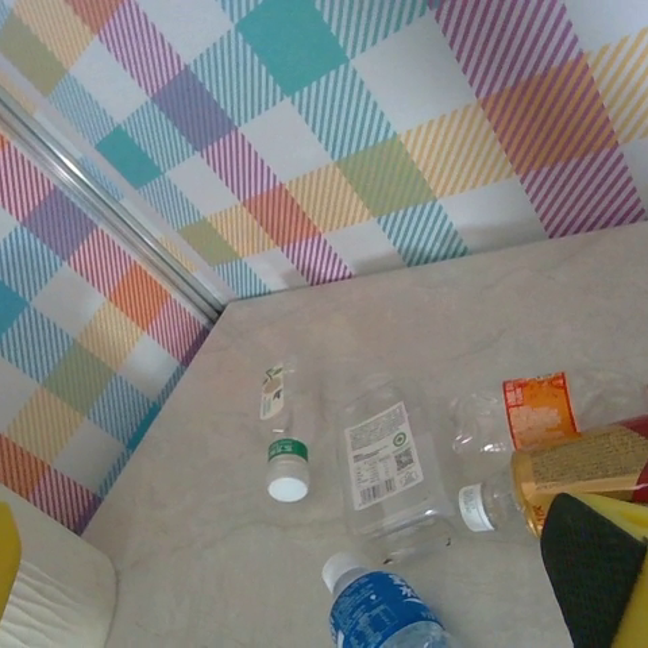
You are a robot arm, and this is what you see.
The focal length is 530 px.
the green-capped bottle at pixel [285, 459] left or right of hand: right
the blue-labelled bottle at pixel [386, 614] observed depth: 12.8 inches
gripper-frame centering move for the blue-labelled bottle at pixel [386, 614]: right by 2.7 inches, then down by 9.1 inches
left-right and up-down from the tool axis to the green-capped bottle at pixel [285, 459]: right by 0.4 inches, then down by 10.5 inches
